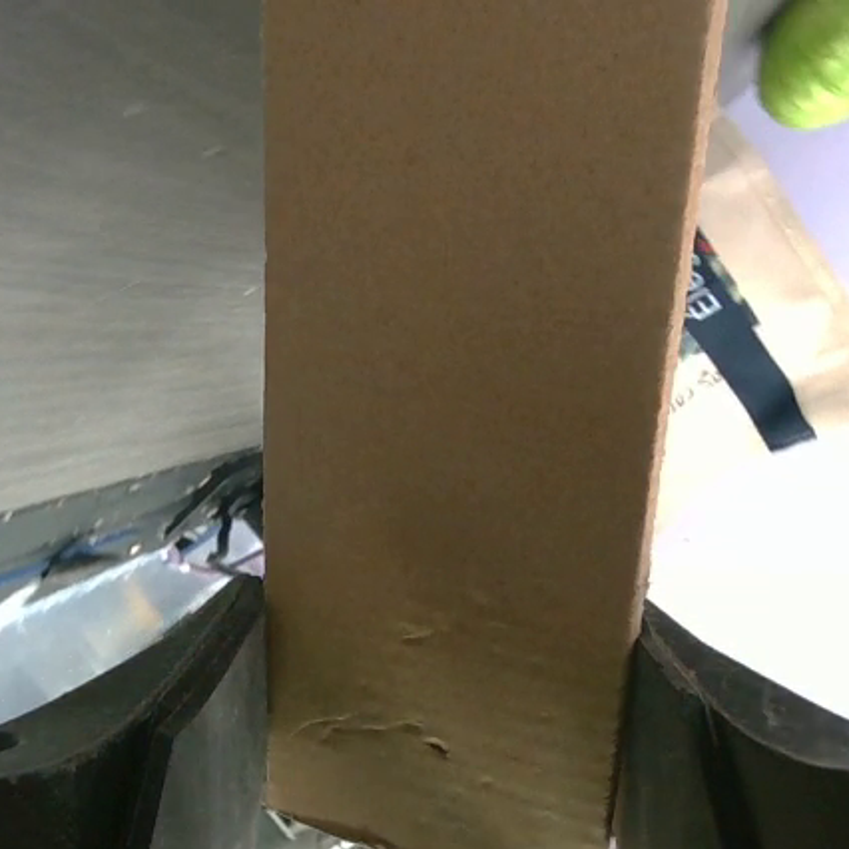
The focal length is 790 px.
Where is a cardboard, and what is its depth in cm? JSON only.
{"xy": [483, 164], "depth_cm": 9.9}
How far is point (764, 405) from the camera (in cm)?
58.2
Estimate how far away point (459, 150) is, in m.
0.10
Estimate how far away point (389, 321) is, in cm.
10.8
